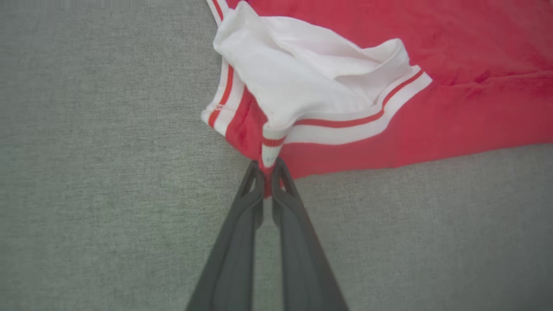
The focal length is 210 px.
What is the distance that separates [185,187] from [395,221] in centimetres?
14.9

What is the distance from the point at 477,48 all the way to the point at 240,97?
0.226 metres

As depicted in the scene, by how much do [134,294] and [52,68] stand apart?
6.71 inches

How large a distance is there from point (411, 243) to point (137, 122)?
21.3 cm

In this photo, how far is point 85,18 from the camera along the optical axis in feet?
0.541

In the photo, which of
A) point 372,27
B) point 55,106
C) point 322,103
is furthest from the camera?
point 372,27

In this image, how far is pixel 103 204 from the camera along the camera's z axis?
5.14 inches

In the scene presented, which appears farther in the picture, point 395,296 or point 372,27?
point 372,27

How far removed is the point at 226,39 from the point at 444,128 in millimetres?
178

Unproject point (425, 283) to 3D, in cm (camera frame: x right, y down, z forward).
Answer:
(10.9, 9.8, 14.9)

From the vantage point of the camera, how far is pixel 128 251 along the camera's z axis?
0.127 metres

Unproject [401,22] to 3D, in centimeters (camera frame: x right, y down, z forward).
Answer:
(11.4, -11.5, 18.9)

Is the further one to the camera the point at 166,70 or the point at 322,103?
the point at 166,70

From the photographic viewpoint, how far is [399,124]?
158mm

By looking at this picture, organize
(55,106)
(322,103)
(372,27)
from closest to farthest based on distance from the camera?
(322,103) → (55,106) → (372,27)

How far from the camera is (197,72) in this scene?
0.160 meters

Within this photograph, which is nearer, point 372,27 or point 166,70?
point 166,70

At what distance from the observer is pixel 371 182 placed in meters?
0.155

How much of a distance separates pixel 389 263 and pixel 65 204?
21.8 cm

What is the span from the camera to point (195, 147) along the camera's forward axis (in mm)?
145

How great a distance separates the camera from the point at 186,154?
14.3cm

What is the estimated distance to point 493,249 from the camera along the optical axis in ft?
0.527

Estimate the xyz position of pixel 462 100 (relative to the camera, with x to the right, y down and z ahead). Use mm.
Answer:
(155, -40, 171)
